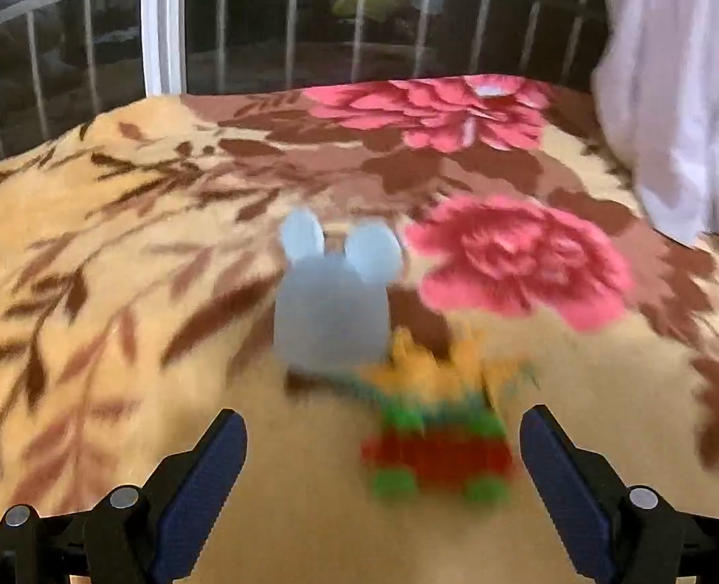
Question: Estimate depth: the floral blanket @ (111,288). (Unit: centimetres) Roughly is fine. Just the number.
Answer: 24

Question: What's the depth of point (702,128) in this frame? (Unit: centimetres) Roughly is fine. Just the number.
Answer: 33

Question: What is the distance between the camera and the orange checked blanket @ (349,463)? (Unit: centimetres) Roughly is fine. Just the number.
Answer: not in this picture

